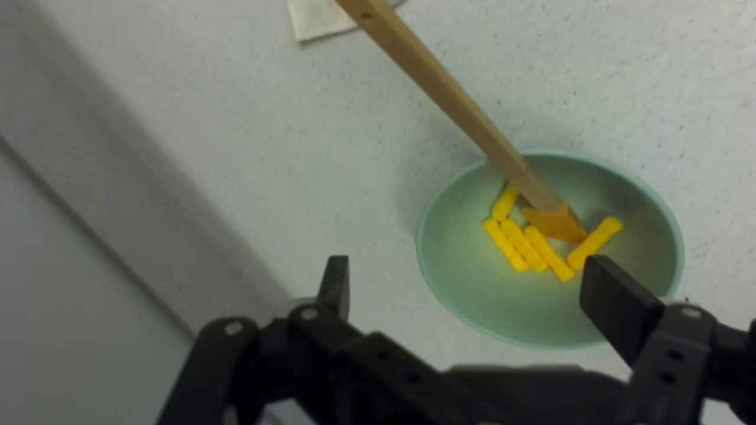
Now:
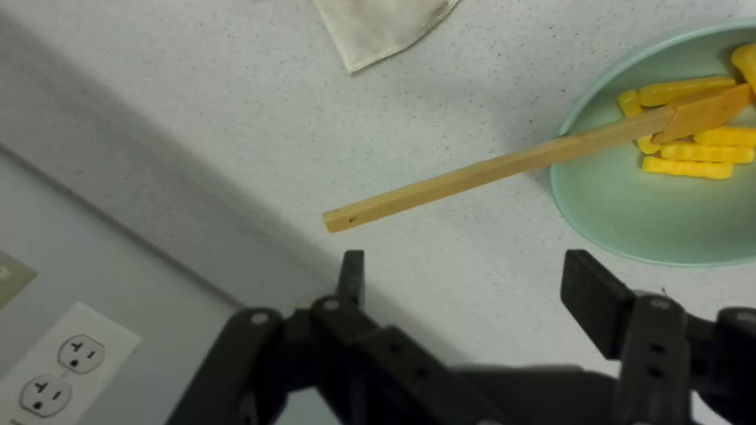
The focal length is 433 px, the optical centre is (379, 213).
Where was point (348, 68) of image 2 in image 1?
[297, 36]
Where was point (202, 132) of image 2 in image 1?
[135, 78]
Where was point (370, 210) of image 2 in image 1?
moved
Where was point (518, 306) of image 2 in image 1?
[426, 330]
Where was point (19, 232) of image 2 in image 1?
out of view
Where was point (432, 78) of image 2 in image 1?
[378, 65]
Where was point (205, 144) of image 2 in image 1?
[135, 92]
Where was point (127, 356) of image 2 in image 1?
out of view
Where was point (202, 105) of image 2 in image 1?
[141, 47]
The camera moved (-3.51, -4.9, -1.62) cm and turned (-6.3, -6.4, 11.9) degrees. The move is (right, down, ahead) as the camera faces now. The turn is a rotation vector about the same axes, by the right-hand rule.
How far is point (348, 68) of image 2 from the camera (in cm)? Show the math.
In image 1: (297, 36)
Lens distortion: small
Without the rotation = (297, 36) rotated by (6.3, 6.4, -11.9) degrees = (303, -1)
Shift in y = -1 − 68 = -69 px
Pixels from centre = -1 − 213 = -214 px
Depth = (focal length × move down − pixels from centre × move ahead) / shift = (433 × (-4.9) − (-214) × (-1.62)) / (-69) = (-2121.7 − 346.68) / (-69) = -2468.38 / (-69) = 35.8 cm
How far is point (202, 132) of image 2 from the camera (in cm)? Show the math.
In image 1: (135, 78)
Lens distortion: small
Without the rotation = (135, 78) rotated by (6.3, 6.4, -11.9) degrees = (162, 82)
Shift in y = 82 − 132 = -50 px
Pixels from centre = 82 − 213 = -131 px
Depth = (focal length × move down − pixels from centre × move ahead) / shift = (433 × (-4.9) − (-131) × (-1.62)) / (-50) = (-2121.7 − 212.22) / (-50) = -2333.92 / (-50) = 46.7 cm
